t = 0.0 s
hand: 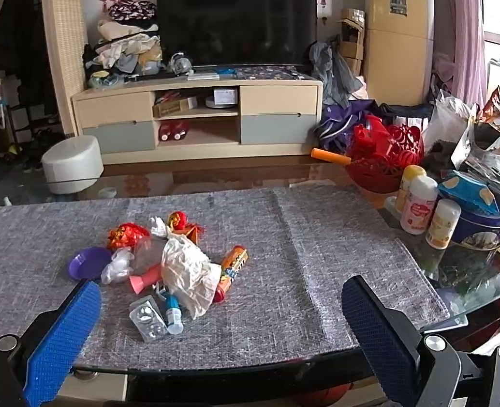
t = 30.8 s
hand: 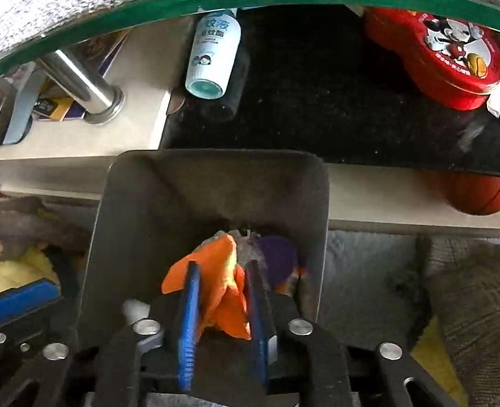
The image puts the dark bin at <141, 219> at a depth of 9.0 inches.
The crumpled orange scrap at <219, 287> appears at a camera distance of 4.6 inches.
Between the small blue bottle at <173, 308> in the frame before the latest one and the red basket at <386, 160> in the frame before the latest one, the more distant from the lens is the red basket.
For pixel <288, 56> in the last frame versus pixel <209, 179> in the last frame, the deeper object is pixel <288, 56> in the last frame.
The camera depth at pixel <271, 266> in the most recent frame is 7.9 inches.
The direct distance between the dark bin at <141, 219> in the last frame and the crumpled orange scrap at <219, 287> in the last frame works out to 5.4 inches.
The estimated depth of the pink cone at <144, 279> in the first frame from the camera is 15.1 inches.
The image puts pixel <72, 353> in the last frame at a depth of 2.3 inches.
